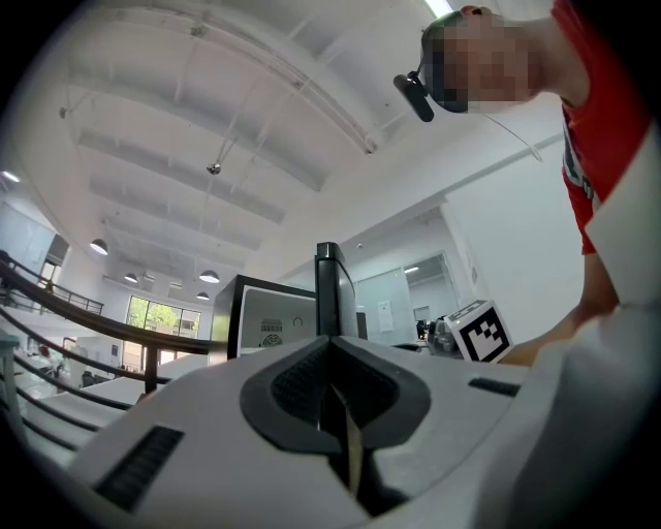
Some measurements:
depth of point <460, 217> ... 1.12 meters
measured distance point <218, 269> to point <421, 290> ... 7.39 meters
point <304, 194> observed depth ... 3.17 meters
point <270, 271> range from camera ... 3.60 meters
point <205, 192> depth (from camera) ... 2.68 meters
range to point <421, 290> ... 4.70 meters
